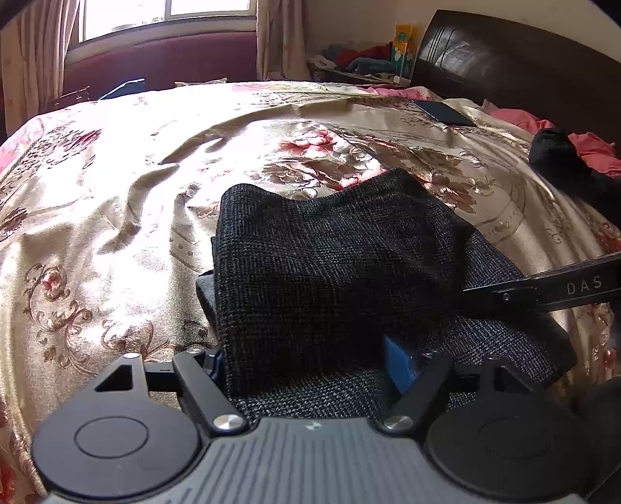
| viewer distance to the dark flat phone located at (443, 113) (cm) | 81.3 |
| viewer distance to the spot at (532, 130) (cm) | 62.0 |
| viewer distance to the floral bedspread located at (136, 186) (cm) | 27.6 |
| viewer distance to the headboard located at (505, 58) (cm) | 80.2 |
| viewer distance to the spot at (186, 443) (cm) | 5.0 |
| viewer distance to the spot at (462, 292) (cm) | 17.8 |
